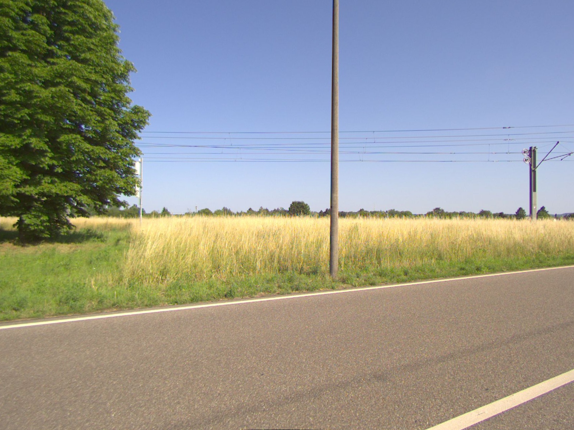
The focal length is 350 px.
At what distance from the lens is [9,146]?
11499 millimetres

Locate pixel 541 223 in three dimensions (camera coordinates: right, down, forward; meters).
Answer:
(13.37, 0.42, 18.62)

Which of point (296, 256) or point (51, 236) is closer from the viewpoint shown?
point (296, 256)

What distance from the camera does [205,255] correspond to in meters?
9.36

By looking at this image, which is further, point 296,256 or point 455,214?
point 455,214

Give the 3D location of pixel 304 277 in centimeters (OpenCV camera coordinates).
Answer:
(39, 137, 800)

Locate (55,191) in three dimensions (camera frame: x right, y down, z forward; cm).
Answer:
(-831, -81, 1260)

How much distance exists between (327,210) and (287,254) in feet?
6.36

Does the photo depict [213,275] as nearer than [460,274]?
Yes

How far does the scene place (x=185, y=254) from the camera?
8.56 meters

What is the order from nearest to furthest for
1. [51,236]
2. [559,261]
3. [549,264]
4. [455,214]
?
[549,264], [559,261], [51,236], [455,214]

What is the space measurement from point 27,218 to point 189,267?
6.87 m

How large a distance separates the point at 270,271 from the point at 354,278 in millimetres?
1987

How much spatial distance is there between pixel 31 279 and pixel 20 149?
8.48 m

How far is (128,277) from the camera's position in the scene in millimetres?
7304

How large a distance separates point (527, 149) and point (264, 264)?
100 ft

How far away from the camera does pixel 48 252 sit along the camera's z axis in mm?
10326

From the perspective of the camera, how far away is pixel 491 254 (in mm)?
12395

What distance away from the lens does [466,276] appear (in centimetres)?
861

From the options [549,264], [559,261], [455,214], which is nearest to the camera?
[549,264]

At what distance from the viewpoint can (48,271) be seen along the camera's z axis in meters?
8.29

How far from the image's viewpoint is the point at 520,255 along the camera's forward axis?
1239 centimetres

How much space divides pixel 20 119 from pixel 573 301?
1462 centimetres
